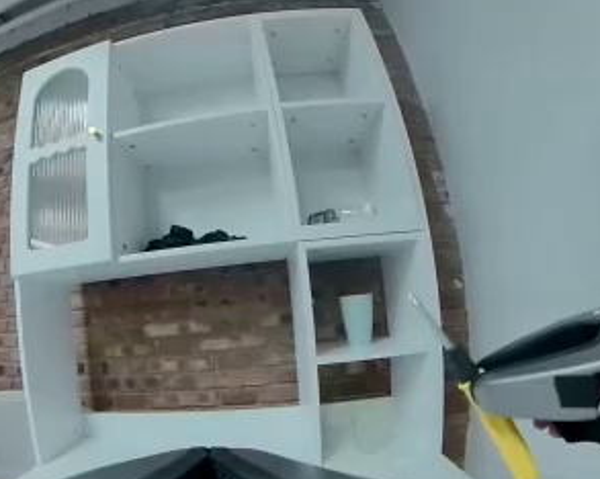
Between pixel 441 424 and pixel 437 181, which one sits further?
pixel 437 181

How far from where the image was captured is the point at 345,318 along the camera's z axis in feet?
2.460

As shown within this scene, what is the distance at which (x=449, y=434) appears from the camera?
939 mm

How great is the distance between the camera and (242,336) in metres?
0.906

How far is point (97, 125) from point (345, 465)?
3.267 feet

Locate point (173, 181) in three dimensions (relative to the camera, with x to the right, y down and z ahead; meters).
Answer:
(-0.380, -0.192, 0.904)

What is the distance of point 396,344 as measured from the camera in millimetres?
720

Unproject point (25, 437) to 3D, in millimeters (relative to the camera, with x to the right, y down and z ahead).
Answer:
(-935, 671, 649)

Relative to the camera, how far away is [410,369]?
745 mm

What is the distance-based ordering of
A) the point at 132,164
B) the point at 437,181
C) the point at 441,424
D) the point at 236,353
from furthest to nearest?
the point at 437,181
the point at 236,353
the point at 132,164
the point at 441,424

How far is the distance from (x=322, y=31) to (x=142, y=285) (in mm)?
961

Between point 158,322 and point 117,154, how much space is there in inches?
20.54

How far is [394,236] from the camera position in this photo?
0.705 meters

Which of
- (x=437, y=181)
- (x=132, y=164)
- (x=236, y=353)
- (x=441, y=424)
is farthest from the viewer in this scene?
(x=437, y=181)

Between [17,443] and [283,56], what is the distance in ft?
5.320

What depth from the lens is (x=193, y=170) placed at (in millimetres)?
920

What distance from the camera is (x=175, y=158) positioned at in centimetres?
84.9

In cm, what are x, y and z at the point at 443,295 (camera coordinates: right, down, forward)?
(49.0, 17.4, 104.0)

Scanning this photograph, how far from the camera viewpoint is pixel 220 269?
0.940 metres

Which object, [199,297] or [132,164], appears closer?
[132,164]

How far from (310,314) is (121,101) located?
78.1 cm

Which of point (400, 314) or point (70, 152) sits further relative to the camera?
point (400, 314)

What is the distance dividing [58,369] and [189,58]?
40.34 inches
